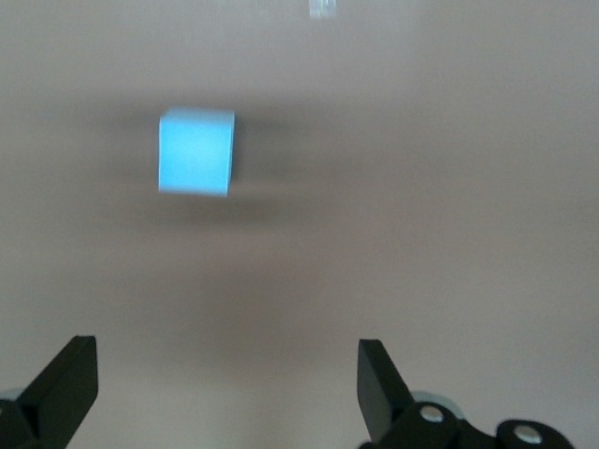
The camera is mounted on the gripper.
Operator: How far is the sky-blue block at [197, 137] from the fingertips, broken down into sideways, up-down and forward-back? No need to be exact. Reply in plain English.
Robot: Relative to the gripper's fingertips, the sky-blue block at [197, 137] is positioned 4 cm to the left, 8 cm up and 21 cm forward.
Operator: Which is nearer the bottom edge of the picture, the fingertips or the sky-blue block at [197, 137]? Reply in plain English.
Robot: The fingertips are nearer the bottom of the picture than the sky-blue block at [197, 137].
